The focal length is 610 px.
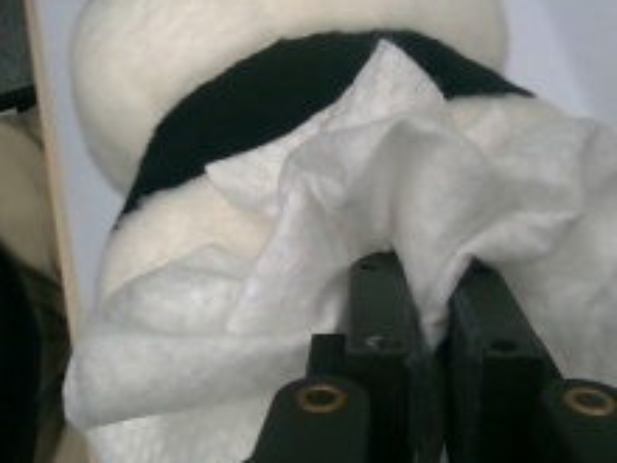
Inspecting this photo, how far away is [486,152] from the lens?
0.116 metres

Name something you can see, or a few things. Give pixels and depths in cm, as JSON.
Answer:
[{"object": "crumpled white wipe", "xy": [424, 200], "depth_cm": 10.0}]

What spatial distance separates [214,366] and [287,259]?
0.066 feet

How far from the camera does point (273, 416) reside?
67 millimetres

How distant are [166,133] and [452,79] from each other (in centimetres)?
7.0

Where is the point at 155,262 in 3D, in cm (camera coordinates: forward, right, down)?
(11.7, -2.8, 0.6)

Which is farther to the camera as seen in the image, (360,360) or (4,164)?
(4,164)

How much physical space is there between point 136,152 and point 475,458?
0.131 m

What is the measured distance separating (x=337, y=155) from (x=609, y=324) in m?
0.055

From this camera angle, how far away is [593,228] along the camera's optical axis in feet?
0.363

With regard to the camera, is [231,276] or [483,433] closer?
[483,433]

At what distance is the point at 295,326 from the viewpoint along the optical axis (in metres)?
0.101

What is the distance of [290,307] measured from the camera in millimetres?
101

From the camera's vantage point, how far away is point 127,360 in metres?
0.096

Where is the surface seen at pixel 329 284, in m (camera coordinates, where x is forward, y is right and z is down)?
(0.105, 0.004, 0.009)

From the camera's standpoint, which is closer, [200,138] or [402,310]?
[402,310]

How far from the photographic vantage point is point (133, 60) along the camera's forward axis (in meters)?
0.165

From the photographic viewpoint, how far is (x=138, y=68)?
0.164 metres
